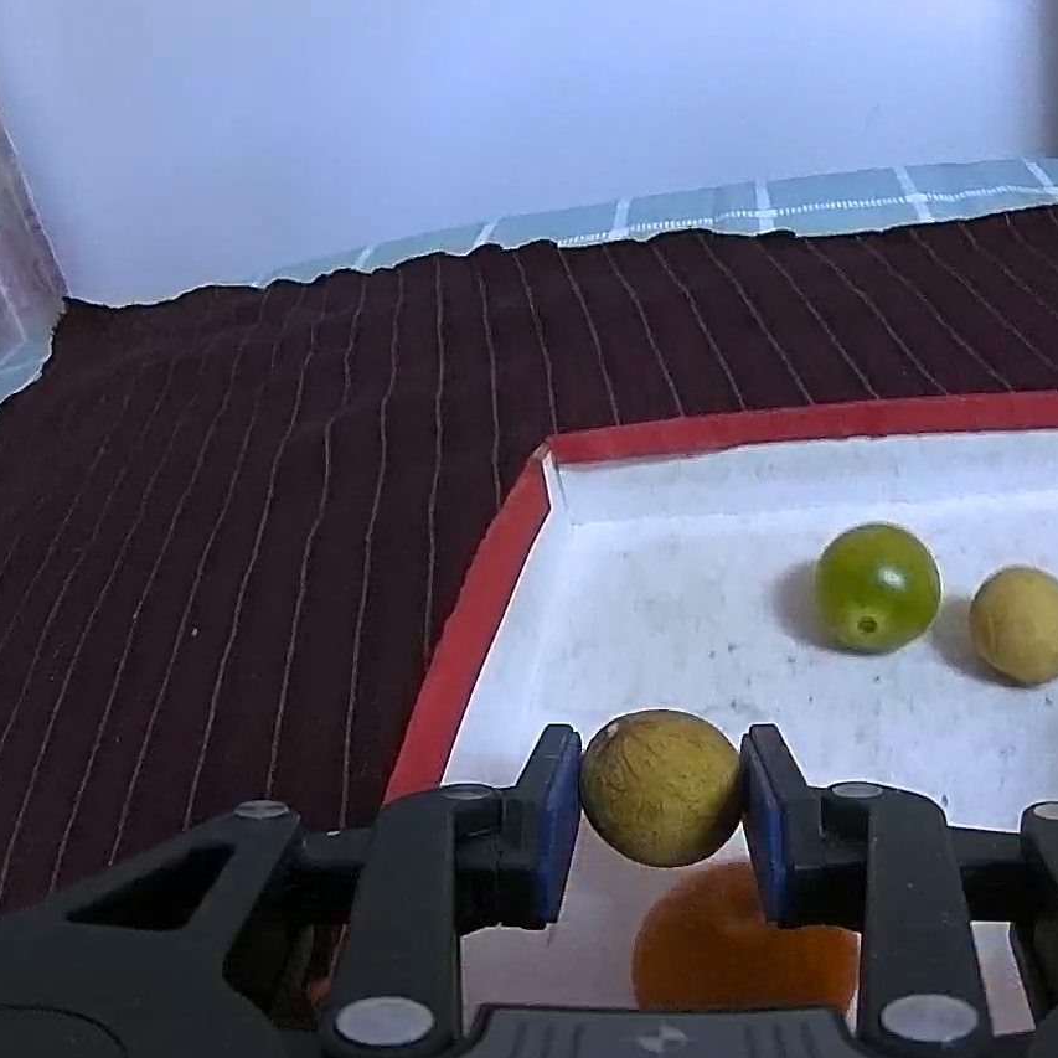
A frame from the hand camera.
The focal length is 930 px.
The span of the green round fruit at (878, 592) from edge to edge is 3.3 centimeters.
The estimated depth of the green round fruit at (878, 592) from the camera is 22.8 centimeters.
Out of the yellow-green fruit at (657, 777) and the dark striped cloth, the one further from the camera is the dark striped cloth.
